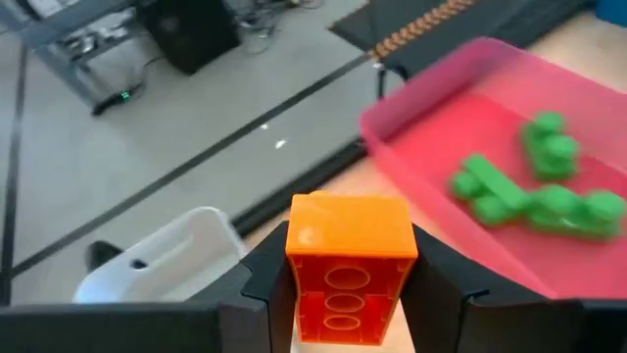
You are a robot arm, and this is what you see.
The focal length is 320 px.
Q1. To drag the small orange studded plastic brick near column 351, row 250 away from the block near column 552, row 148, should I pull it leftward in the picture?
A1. yes

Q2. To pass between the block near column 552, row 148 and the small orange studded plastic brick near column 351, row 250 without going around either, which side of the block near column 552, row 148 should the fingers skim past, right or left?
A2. left

